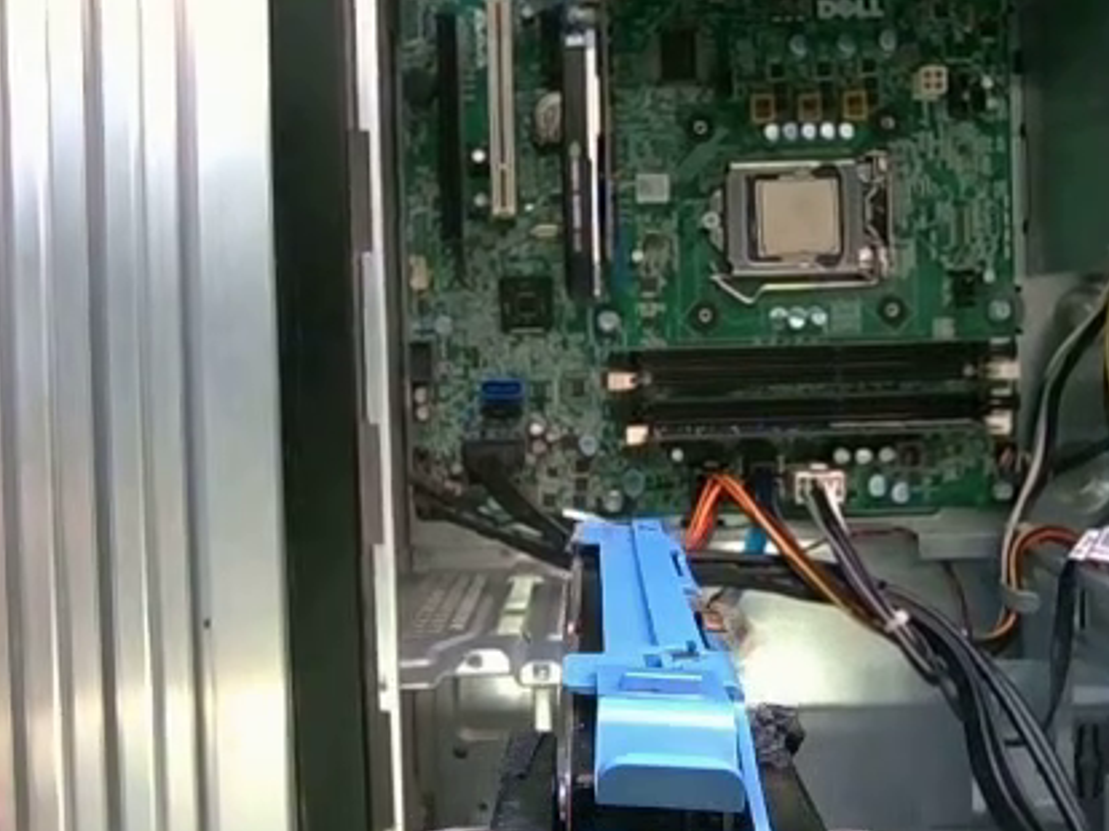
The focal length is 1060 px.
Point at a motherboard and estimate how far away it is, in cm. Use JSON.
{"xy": [711, 223], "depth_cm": 41.9}
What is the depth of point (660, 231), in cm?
42.3
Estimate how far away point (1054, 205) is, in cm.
40.6
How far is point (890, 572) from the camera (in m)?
0.43
